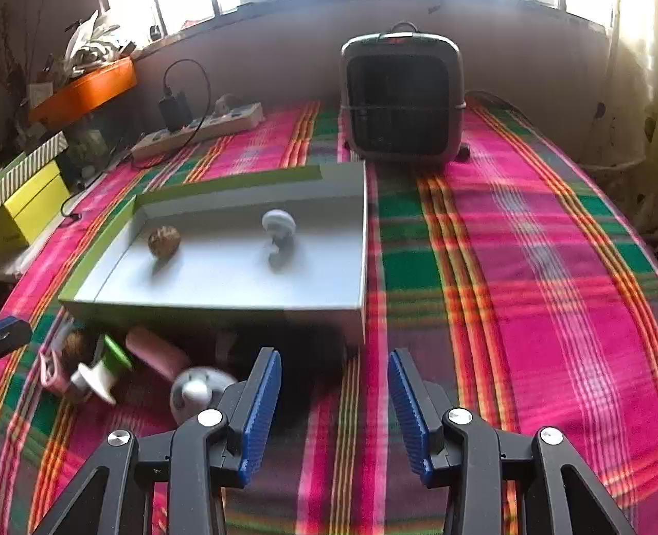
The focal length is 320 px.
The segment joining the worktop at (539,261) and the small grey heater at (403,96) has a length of 0.179 m.
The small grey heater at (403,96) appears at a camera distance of 0.248 m.
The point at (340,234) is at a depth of 0.236 m.
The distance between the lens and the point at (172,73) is 0.536 m.
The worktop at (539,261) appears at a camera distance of 0.191 m.
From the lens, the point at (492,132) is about 0.358 m away.
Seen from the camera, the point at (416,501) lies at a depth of 0.107 m.
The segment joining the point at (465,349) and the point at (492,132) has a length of 0.336 m.
